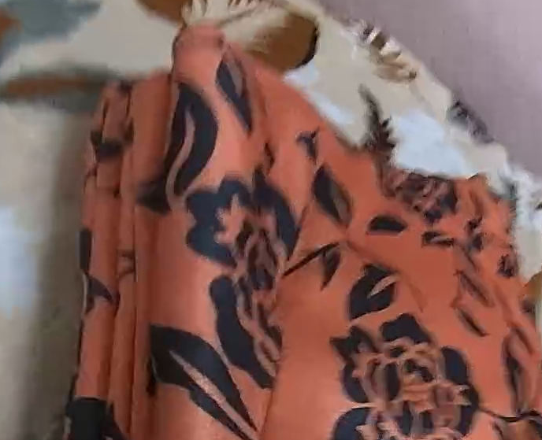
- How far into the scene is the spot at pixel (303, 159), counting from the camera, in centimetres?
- Approximately 16.0 cm
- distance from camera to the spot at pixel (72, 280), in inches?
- Approximately 5.3 in
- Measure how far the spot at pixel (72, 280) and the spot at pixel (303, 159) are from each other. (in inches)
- Approximately 3.3 in
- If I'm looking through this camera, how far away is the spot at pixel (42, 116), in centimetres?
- Approximately 15.9 cm
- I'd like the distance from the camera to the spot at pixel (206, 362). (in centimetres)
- Approximately 9.2 cm
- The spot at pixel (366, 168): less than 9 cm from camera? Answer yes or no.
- No
